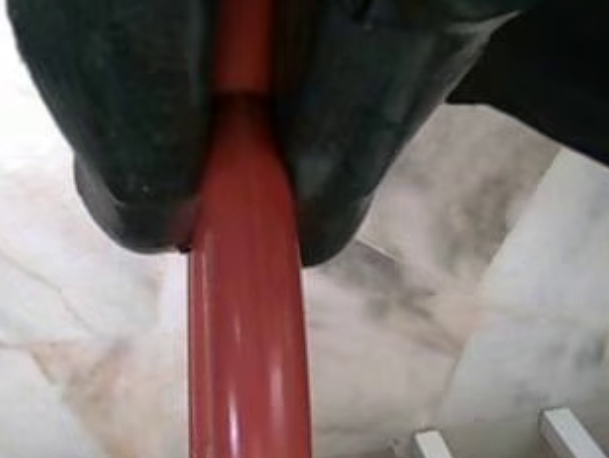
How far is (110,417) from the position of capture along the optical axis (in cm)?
102.8

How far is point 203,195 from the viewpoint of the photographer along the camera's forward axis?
75 mm

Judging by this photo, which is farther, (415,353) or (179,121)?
(415,353)

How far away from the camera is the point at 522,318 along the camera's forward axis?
43.86 inches

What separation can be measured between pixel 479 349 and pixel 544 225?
0.196 metres

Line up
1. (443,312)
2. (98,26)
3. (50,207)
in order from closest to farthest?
(98,26) → (50,207) → (443,312)

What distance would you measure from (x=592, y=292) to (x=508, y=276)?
0.129 m

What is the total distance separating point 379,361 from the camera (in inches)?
43.04

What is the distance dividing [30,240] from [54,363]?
0.586ft

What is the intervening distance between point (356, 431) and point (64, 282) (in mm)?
484

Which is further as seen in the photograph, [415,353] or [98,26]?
[415,353]

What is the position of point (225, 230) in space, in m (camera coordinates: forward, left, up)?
(0.071, 0.007, 0.000)

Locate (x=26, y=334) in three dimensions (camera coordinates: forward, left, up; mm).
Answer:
(940, 345, -129)

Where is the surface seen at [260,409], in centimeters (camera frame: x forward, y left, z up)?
(6.7, 0.4, -1.6)

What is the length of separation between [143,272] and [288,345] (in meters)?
0.892

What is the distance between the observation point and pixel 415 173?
967 millimetres

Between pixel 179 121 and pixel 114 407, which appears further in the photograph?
pixel 114 407

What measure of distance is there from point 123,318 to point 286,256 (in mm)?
923

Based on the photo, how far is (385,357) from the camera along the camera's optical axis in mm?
1094

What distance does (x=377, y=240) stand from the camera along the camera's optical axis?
39.38 inches

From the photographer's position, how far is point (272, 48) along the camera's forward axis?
0.073 m

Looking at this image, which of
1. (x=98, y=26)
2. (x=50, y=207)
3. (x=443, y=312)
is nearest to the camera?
(x=98, y=26)

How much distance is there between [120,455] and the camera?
1.062 metres
